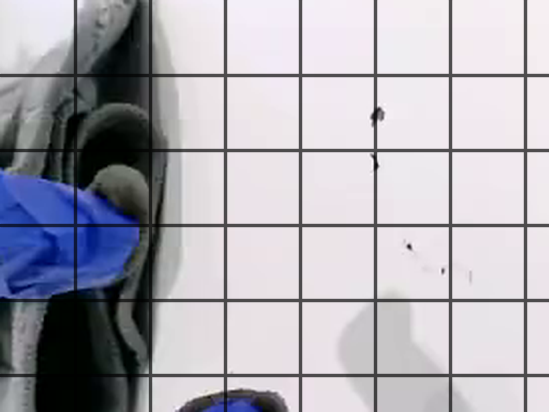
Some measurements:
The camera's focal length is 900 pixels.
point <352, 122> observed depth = 16.7 centimetres
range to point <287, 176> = 18.1 centimetres
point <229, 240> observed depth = 19.5 centimetres
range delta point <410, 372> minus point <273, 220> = -4.2 centimetres
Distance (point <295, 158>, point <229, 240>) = 2.7 centimetres
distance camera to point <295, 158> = 18.0 centimetres
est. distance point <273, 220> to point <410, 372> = 5.3 centimetres
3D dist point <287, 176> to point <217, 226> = 2.7 centimetres
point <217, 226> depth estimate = 20.1 centimetres
